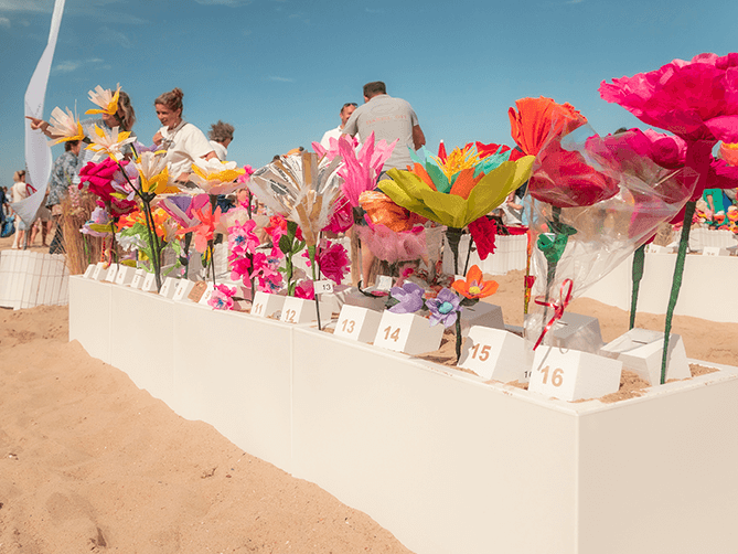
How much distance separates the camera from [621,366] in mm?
1288

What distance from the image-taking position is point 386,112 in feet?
12.1

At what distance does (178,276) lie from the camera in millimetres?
3388

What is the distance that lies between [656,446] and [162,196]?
2.33m

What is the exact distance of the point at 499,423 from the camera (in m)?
1.27

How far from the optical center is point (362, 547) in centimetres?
153

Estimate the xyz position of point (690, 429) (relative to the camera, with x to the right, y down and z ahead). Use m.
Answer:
(0.65, 0.31, 1.28)

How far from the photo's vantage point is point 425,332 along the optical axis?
1645mm

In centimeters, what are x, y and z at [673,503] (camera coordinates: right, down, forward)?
(61, 45, 126)

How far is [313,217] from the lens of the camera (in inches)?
75.6

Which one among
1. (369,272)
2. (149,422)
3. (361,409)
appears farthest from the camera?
(369,272)

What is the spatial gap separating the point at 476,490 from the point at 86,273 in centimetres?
332

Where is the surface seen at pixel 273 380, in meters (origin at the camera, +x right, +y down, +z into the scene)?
(-0.31, 0.33, 2.04)

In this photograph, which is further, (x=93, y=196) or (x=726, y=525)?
(x=93, y=196)

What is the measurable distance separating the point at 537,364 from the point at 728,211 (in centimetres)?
622

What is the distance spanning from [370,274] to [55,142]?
180cm

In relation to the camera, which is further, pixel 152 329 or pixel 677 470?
pixel 152 329

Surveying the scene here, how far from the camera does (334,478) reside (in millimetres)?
1776

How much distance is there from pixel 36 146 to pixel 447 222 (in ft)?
14.2

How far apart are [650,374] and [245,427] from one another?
1360 mm

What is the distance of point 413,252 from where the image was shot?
72.2 inches

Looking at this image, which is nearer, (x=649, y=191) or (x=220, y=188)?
(x=649, y=191)

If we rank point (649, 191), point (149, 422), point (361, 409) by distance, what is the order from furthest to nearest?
1. point (149, 422)
2. point (361, 409)
3. point (649, 191)
